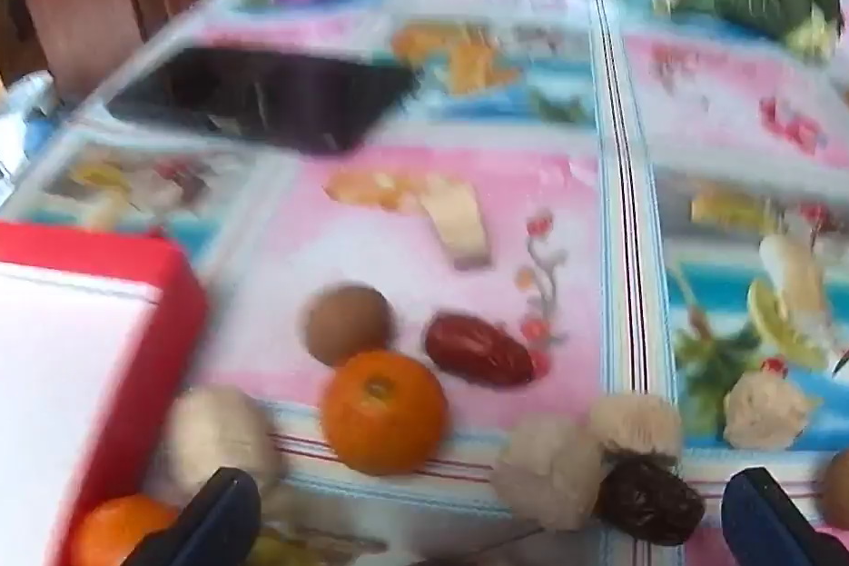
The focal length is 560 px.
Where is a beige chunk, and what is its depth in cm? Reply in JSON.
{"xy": [550, 470], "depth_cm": 11.8}
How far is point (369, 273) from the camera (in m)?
0.183
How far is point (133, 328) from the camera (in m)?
0.157
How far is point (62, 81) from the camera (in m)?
1.178
